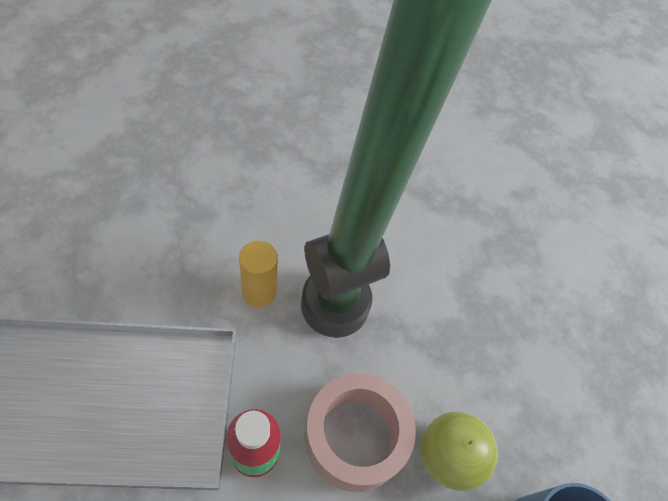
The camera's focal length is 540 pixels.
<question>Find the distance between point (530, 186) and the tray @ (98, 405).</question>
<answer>0.627 m.</answer>
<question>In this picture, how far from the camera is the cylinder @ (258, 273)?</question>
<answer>0.573 m.</answer>
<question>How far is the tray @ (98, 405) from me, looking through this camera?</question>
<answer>0.566 m.</answer>
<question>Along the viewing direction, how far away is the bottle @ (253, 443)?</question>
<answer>0.464 m.</answer>
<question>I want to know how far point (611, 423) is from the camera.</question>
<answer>0.618 m.</answer>
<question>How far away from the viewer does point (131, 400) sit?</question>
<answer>0.572 m.</answer>
